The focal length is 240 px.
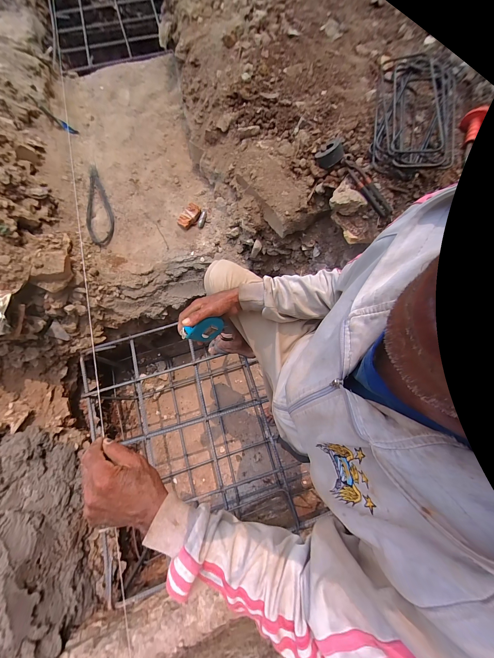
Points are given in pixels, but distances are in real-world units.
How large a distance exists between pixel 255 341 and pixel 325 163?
0.667m

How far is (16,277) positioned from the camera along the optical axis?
0.801 metres

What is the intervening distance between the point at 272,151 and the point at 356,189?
0.350 meters

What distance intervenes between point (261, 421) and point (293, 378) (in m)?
1.109

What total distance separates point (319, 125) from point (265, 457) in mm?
1540

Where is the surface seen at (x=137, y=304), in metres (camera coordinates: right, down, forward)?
(-0.473, -0.108, 1.033)

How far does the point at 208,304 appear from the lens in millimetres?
495

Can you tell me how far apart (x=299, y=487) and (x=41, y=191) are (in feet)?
5.839

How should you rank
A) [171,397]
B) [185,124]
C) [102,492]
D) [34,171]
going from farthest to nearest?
[171,397] > [185,124] > [34,171] > [102,492]

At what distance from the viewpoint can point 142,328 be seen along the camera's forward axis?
45.81 inches

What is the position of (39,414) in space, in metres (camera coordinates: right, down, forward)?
(-0.808, 0.334, 0.932)

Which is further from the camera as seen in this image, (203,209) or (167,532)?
(203,209)

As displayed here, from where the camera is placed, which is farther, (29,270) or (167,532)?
(29,270)

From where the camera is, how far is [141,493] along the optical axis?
12.37 inches

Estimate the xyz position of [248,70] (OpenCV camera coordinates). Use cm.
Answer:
(0.5, -102.1, 94.1)

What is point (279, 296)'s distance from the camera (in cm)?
51.0

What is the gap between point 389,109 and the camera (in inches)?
30.96

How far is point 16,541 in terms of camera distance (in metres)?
0.742

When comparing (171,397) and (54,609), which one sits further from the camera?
(171,397)

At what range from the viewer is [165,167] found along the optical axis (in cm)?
112.7

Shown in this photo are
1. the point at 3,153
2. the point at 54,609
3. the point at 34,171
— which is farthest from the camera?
the point at 34,171

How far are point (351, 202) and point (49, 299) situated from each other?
1.130 m

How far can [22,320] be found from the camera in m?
0.826
